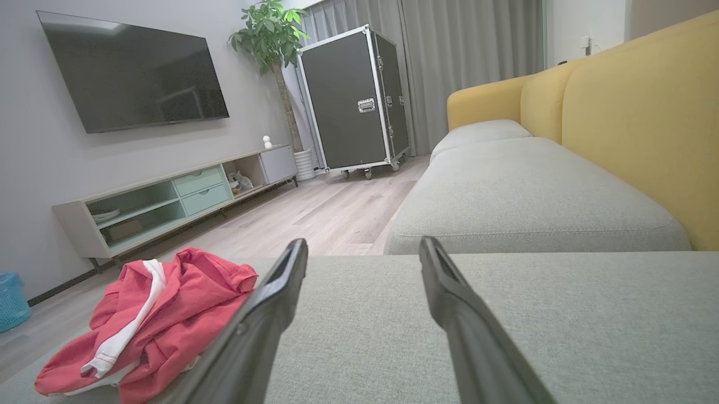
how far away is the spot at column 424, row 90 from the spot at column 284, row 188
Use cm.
Approximately 201 centimeters.
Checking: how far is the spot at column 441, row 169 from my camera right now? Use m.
Estimated at 1.02 meters.
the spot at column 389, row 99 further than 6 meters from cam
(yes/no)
no
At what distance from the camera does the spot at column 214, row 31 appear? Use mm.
2613 millimeters or so.
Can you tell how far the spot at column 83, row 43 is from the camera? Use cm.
It's about 164 centimeters away.
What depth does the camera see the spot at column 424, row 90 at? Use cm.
About 324 centimeters.
